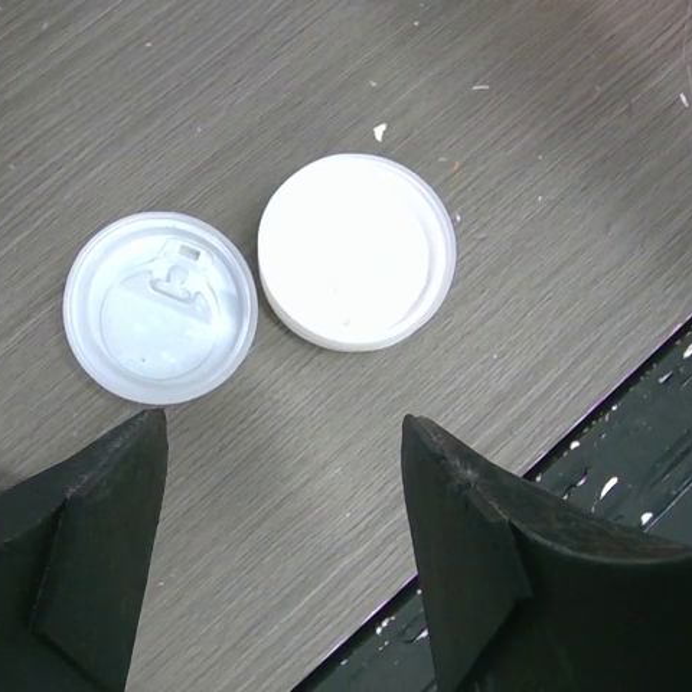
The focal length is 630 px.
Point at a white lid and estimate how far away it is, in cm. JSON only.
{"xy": [159, 294], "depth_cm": 30.9}
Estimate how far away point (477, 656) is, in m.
0.089
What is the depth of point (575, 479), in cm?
33.4
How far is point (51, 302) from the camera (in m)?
0.311
